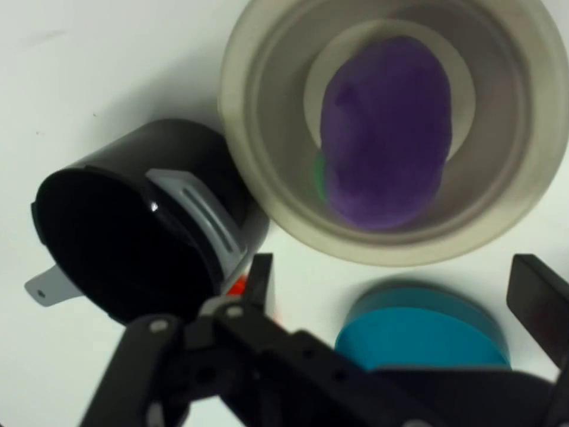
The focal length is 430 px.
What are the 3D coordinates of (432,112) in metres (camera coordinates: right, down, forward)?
(0.059, -0.040, 0.171)

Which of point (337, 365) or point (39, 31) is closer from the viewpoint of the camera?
point (337, 365)

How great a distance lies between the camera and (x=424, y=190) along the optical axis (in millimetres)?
187

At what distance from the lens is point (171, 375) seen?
10.5 cm

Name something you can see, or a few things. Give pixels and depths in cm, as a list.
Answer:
- cream colored plate [550, 107]: 16.8 cm
- purple plush toy [387, 133]: 17.0 cm

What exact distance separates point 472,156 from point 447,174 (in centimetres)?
1.6

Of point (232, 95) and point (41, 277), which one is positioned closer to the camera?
point (232, 95)

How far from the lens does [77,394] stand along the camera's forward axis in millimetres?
544

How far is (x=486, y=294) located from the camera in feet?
0.878

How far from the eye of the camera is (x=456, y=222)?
21.4 centimetres

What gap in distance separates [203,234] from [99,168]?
0.055 metres

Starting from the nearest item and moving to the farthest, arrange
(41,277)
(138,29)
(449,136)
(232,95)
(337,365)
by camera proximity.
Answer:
1. (337,365)
2. (449,136)
3. (232,95)
4. (138,29)
5. (41,277)

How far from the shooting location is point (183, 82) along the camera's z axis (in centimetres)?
26.3

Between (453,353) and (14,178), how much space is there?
364mm

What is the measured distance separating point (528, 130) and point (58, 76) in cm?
28.1

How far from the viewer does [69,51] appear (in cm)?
28.0

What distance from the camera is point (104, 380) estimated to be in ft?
0.302

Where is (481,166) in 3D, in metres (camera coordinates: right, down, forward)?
(0.096, -0.023, 0.207)
